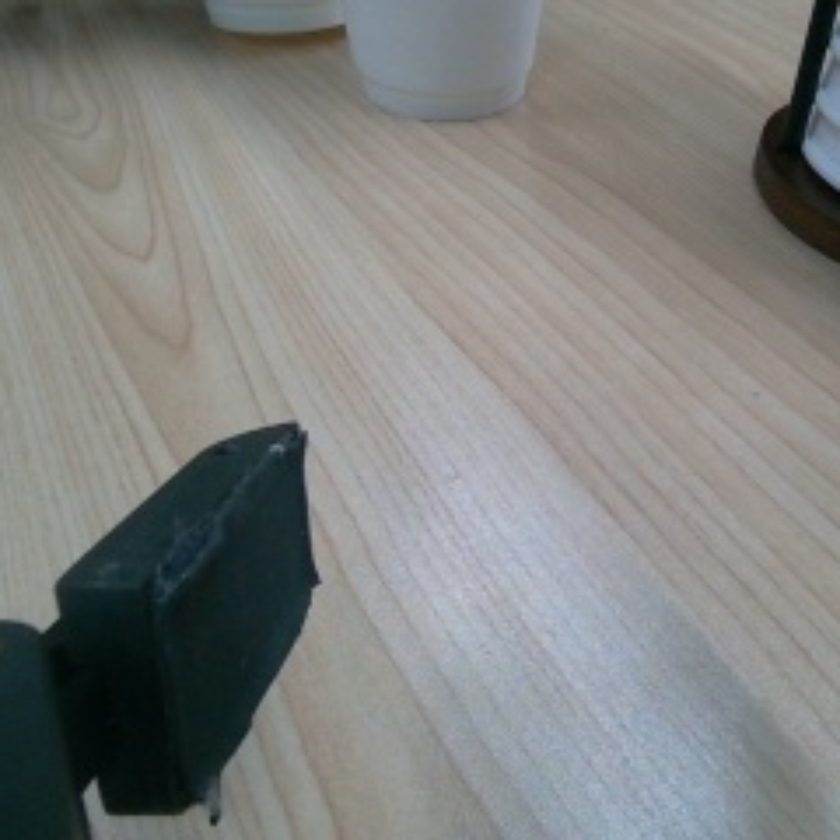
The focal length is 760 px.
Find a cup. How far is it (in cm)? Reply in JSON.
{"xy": [442, 50], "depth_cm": 24.1}
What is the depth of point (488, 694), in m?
0.12
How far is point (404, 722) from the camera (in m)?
0.12
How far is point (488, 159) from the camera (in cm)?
24.2
